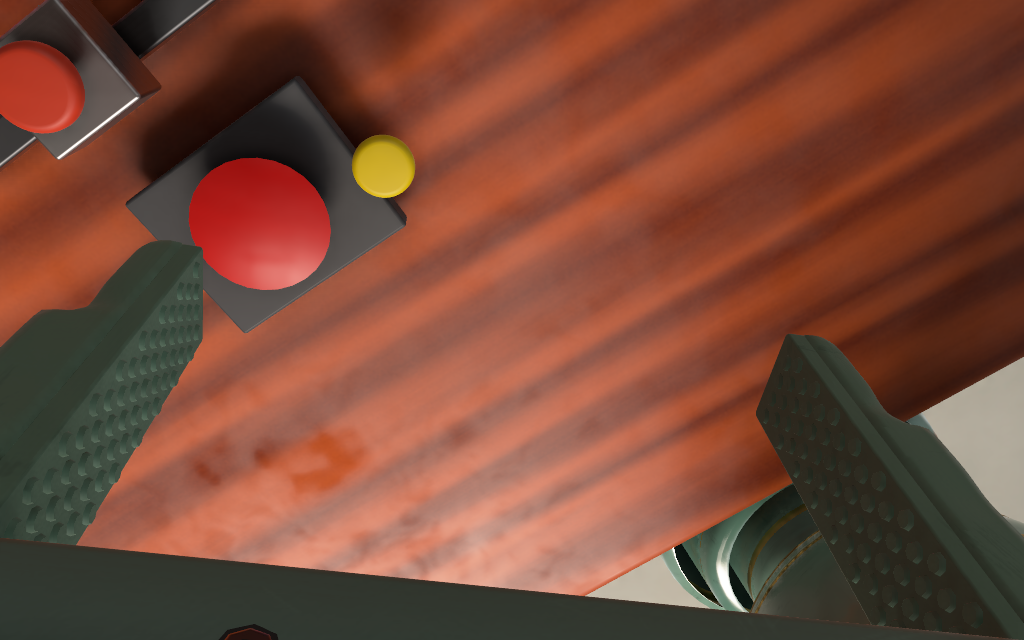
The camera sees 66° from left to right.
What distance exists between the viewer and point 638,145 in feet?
1.39

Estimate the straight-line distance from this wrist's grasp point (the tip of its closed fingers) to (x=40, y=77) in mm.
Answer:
263

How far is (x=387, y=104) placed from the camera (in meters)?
0.41

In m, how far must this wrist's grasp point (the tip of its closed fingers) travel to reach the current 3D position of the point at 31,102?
0.27

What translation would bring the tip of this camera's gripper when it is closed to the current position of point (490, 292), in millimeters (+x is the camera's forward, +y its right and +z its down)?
(302, -10, -19)

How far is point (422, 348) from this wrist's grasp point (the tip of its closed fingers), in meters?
0.32

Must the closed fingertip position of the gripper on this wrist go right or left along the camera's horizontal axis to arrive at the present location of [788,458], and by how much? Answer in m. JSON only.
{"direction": "right", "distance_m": 0.054}

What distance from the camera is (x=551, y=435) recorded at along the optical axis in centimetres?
49.9

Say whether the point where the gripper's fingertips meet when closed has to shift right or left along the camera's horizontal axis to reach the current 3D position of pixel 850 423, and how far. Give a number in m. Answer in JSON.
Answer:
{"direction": "right", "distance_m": 0.058}

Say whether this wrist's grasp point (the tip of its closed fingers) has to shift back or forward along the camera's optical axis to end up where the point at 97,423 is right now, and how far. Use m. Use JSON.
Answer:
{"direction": "back", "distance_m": 0.050}

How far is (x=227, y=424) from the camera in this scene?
18.83 inches

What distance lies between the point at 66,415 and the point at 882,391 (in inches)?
19.83

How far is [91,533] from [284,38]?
0.34 meters

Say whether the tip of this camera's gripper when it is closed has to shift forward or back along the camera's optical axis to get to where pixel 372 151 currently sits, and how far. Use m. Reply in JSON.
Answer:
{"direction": "forward", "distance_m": 0.217}

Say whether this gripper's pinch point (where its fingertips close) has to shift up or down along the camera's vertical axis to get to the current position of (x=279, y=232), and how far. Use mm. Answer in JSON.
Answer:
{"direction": "up", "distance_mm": 46}

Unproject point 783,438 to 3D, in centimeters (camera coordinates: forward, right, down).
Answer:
(15.0, 5.2, 2.3)

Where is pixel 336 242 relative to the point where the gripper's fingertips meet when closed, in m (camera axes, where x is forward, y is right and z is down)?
(0.259, -0.089, -0.044)

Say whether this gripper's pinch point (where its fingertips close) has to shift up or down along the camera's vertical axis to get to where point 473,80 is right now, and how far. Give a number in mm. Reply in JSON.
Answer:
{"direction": "up", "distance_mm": 126}

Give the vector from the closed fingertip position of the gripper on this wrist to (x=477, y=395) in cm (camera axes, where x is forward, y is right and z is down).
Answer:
(33.0, -1.9, 4.3)

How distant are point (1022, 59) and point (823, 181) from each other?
0.386ft
